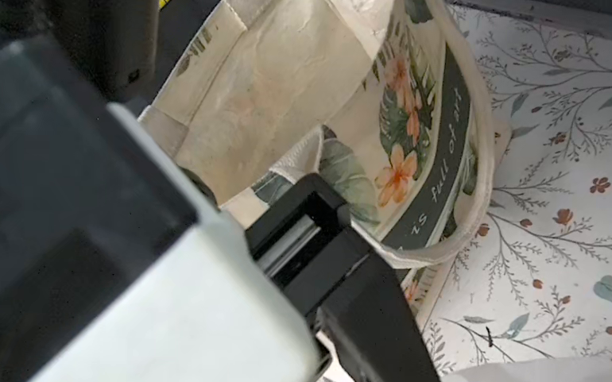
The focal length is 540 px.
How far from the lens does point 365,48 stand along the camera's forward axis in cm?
49.8

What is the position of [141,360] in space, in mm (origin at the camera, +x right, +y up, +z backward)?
(-20, -20, -65)

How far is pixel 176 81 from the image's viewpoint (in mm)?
451

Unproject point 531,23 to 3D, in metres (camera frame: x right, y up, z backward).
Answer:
(0.266, 0.182, -0.625)

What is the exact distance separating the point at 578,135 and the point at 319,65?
0.833ft

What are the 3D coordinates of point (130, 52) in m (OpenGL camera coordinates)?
(-0.046, 0.034, -0.152)

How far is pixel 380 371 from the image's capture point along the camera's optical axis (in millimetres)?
127

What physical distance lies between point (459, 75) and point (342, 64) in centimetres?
13.7

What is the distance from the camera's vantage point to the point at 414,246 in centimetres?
39.9

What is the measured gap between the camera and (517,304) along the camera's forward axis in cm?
42.8

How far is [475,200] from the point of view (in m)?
0.408

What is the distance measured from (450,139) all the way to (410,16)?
10.7 centimetres

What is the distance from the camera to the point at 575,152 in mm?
483

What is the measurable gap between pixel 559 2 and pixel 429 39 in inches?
14.11

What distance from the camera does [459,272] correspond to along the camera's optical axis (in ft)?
1.585

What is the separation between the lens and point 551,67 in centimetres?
56.5
